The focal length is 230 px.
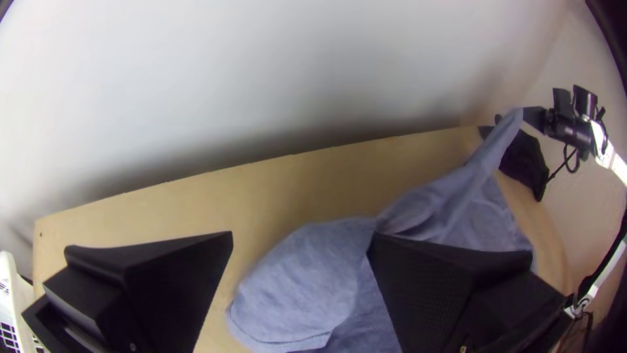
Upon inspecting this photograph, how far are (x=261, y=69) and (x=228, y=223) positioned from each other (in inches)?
8.71

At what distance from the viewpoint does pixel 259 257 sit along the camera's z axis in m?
0.212

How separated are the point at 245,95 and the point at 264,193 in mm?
167

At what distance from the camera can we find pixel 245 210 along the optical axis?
23.9 cm

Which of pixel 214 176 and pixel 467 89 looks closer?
pixel 214 176

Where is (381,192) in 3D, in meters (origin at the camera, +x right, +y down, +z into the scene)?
(0.113, 0.016, 0.292)

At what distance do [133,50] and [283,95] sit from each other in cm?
24.6

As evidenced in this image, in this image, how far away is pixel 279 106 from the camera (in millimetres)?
370

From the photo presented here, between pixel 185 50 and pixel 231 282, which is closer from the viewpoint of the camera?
pixel 231 282

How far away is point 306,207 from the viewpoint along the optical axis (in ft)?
0.841

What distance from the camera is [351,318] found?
0.186m

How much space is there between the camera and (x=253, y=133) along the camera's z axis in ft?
1.290

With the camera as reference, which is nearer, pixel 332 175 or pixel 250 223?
pixel 250 223

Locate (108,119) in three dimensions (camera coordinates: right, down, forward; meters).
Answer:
(-0.280, -0.090, 0.237)

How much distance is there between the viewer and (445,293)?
47 mm

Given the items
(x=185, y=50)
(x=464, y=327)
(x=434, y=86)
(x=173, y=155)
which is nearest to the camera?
(x=464, y=327)

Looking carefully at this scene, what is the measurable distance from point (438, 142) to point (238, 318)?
18.55 inches

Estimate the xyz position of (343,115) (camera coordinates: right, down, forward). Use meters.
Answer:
(0.095, -0.136, 0.451)

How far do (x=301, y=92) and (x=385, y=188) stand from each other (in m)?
0.208

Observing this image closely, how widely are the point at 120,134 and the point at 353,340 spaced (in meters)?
0.411

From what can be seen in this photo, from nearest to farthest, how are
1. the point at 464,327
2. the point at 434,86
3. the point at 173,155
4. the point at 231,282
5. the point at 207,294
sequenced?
the point at 464,327 < the point at 207,294 < the point at 231,282 < the point at 173,155 < the point at 434,86

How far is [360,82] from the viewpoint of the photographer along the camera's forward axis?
39.5 centimetres

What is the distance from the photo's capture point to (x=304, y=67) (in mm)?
323
